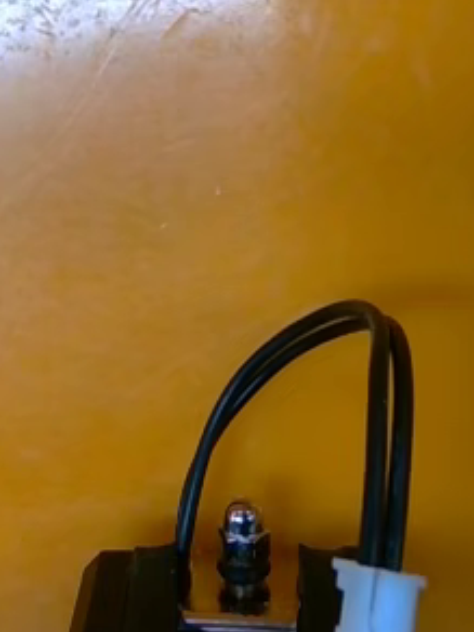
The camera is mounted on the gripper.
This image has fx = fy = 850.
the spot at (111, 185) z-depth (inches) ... 4.1
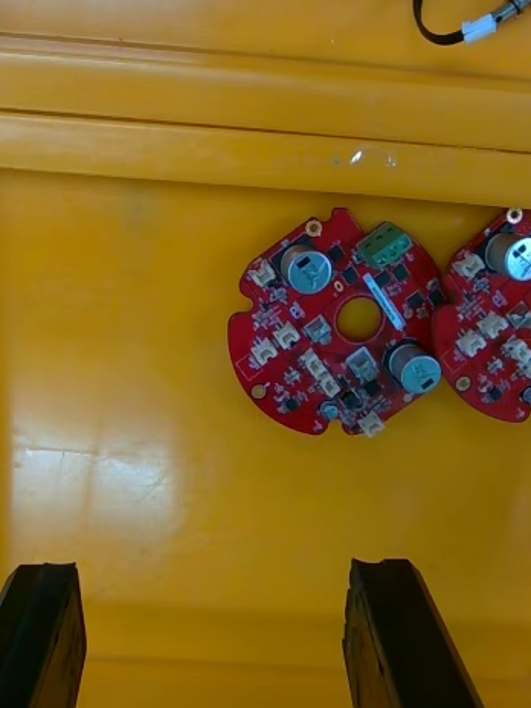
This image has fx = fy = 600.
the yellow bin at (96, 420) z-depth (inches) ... 10.5
